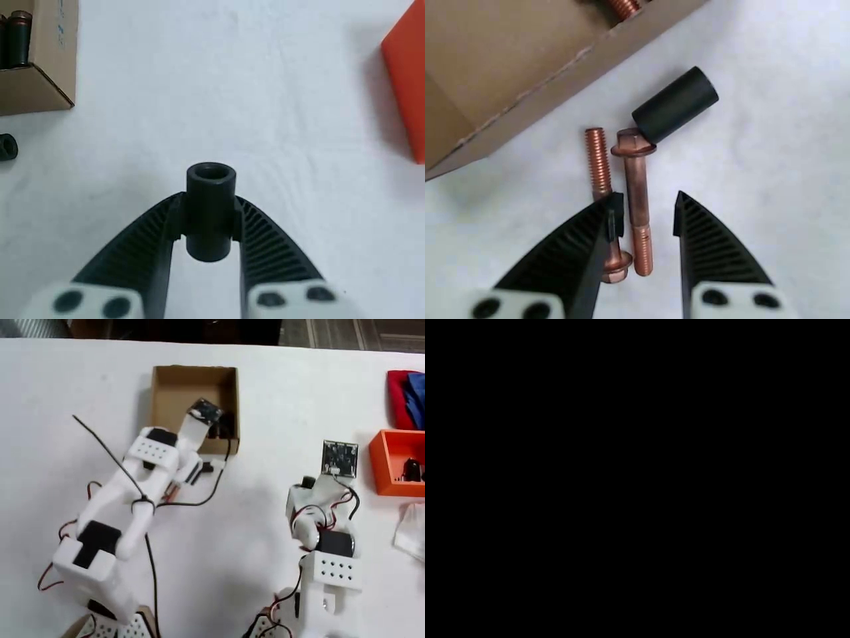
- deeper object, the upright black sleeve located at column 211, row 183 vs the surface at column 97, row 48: The surface at column 97, row 48.
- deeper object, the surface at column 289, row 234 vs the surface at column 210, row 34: The surface at column 210, row 34.
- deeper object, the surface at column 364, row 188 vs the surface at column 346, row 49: The surface at column 346, row 49.
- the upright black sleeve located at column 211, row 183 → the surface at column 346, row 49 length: 17.7 cm.
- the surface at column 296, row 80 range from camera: 22.2 cm.
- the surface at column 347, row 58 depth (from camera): 22.7 cm.
